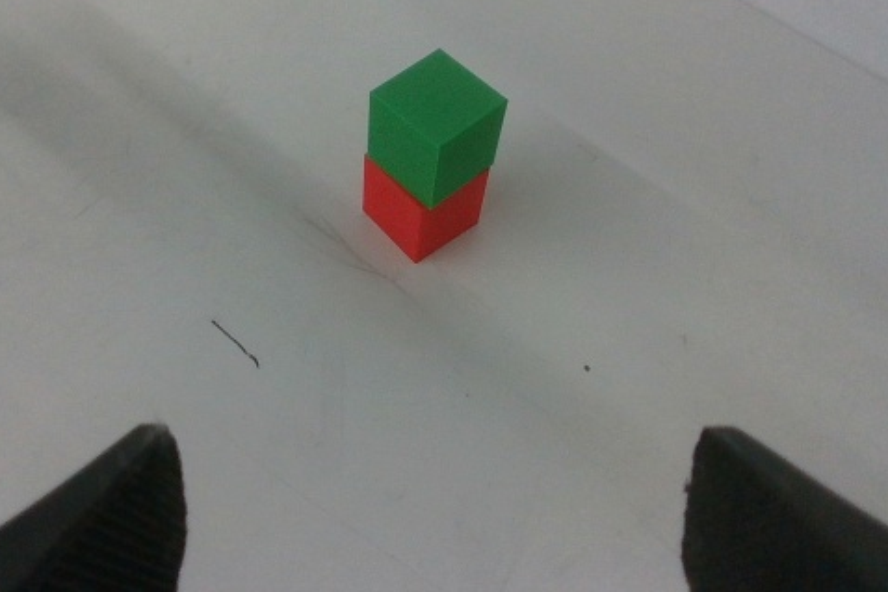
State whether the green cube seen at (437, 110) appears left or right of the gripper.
right
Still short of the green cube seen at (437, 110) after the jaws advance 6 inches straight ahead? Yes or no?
yes
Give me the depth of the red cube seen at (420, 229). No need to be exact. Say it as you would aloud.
eighteen inches
